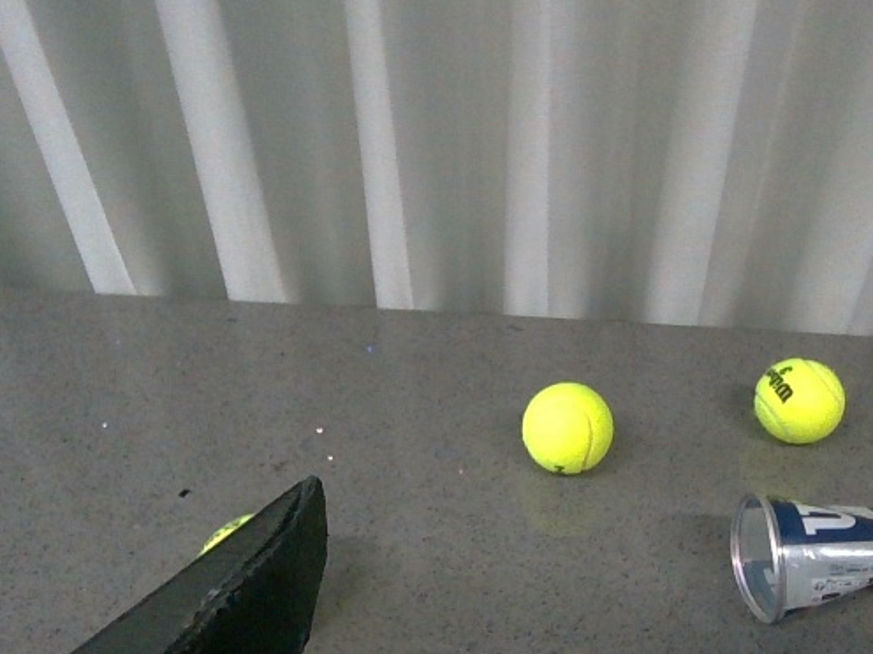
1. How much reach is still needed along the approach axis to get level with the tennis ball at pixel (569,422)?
Something like 13.1 in.
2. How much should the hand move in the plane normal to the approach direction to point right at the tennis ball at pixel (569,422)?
It's 0.4 in right and 8.5 in down.
